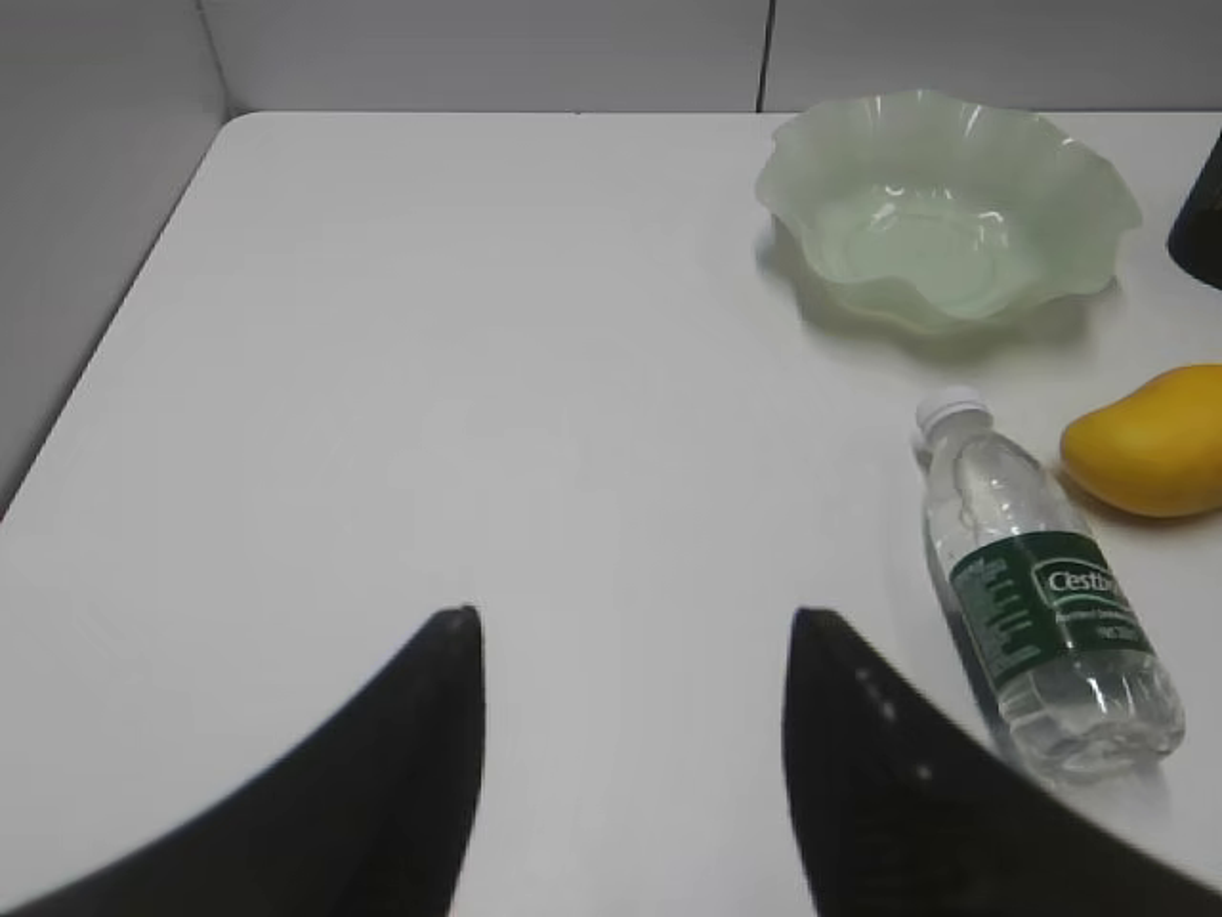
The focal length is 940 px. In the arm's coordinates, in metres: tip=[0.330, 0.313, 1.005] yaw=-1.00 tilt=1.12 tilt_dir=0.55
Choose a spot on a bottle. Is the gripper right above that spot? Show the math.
Bottle: at (1089, 702)
Going straight down, the gripper lands: below the image
Error right in the image ~ 0.171 m
Error up in the image ~ 0.100 m
Image right, in the arm's axes = (cos(yaw), sin(yaw)) = (cos(-1.00), sin(-1.00)) = (0.540, -0.841)
Image up, in the arm's axes = (-sin(yaw), cos(yaw)) = (0.841, 0.540)
Move = error right * image right + error up * image up = 0.171 * (0.540, -0.841) + 0.100 * (0.841, 0.540) = (0.176, -0.090) m
Goal = tip + move = (0.330, 0.313) + (0.176, -0.090) = (0.506, 0.223) m
Distance to move = sqrt(0.176**2 + (-0.090)**2) = 0.198 m
Lined up (within 0.02 m)? 0.198 >= 0.02, so no
